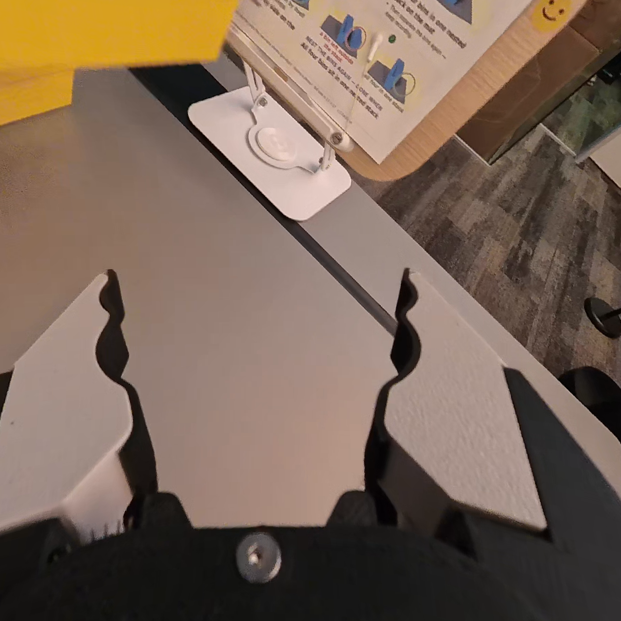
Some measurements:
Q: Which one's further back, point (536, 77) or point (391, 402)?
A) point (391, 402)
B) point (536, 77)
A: B
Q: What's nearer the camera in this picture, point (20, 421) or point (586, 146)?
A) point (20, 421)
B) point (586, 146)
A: A
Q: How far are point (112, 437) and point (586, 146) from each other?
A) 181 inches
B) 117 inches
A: A
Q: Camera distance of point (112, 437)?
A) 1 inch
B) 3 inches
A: B
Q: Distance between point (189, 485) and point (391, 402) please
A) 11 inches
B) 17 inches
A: A
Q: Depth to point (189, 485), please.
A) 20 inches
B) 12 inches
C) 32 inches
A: B
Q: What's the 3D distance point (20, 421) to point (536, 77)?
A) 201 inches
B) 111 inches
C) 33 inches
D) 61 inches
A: B
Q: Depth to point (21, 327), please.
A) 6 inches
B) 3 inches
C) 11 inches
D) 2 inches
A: C
